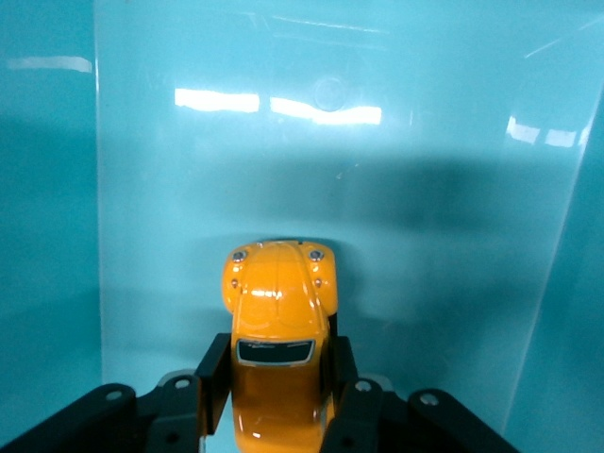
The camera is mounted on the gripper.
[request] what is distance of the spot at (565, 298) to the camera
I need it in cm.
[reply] 15.6cm
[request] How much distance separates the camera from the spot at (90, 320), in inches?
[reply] 7.6in
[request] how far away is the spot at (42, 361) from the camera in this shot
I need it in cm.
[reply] 16.7cm
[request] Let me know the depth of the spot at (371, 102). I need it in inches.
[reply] 6.3in
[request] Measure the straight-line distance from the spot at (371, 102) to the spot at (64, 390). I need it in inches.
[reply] 8.1in
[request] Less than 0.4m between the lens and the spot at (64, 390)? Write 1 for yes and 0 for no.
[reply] 1
